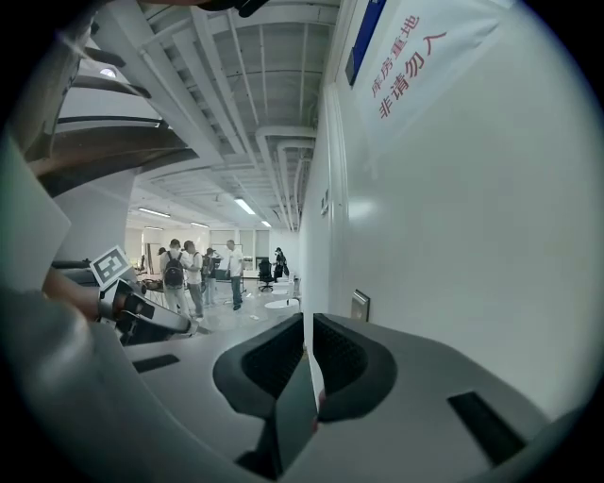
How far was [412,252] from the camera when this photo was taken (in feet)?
0.523

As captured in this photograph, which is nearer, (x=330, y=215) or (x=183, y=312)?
(x=330, y=215)

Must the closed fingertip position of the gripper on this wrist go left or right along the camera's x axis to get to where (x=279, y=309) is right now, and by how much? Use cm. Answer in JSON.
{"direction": "left", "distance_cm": 47.8}

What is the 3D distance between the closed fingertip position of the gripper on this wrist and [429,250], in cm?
15.7

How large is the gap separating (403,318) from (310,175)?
4.973ft

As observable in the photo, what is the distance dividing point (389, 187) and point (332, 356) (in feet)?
0.794

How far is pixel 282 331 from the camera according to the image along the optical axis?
0.080 meters

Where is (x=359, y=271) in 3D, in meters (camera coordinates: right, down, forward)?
(0.130, 0.069, 0.329)

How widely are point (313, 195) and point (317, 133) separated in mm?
538

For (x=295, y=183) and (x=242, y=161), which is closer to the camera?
(x=242, y=161)

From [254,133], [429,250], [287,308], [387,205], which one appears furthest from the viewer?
[287,308]

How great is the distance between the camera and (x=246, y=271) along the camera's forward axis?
4.291m

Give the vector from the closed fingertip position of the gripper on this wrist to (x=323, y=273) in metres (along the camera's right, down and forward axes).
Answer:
(0.104, 0.114, 0.663)

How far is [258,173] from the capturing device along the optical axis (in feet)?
7.316

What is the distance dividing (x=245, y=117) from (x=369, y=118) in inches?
60.97

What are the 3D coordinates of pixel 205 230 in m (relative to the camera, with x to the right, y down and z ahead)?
(-3.273, -0.399, 4.050)

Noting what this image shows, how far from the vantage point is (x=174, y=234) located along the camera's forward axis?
142.14 inches

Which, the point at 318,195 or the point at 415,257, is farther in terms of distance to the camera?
the point at 318,195

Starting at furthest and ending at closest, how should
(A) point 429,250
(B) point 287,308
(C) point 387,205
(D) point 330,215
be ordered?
(B) point 287,308, (D) point 330,215, (C) point 387,205, (A) point 429,250

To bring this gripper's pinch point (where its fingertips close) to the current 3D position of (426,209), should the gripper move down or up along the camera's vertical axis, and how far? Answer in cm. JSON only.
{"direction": "up", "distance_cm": 9.2}

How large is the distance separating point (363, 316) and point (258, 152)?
5.999ft

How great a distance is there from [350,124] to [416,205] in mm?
359

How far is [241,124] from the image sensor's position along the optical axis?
0.913 meters

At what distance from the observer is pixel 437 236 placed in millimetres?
121

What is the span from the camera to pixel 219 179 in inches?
89.30

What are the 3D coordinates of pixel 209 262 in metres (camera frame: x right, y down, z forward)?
(-2.237, 0.465, 2.932)

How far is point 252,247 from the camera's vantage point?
14.429ft
